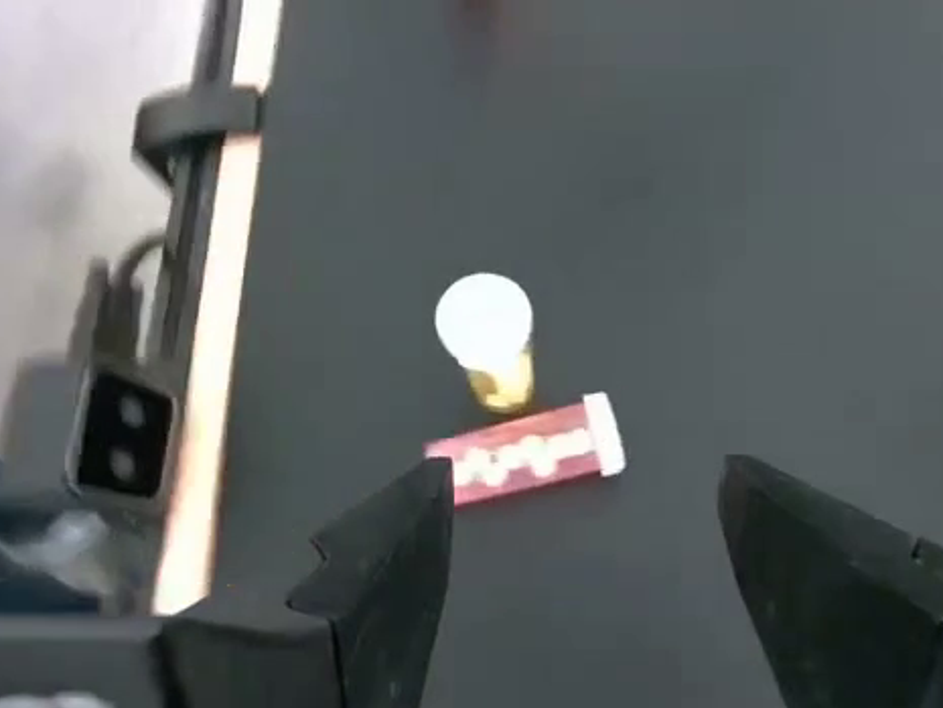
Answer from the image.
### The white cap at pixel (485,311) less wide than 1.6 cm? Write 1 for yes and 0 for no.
0

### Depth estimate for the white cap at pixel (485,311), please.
19 cm

